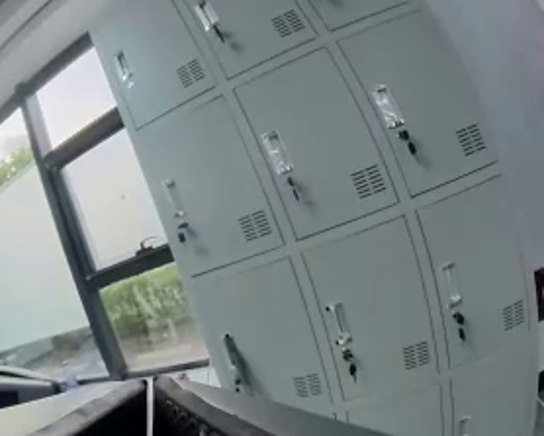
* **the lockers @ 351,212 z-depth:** 73 cm.
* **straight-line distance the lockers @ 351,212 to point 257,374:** 47 cm.
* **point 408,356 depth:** 73 cm.
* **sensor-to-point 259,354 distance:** 75 cm.
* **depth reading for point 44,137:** 153 cm.
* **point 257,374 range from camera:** 75 cm.
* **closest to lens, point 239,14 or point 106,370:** Point 239,14.
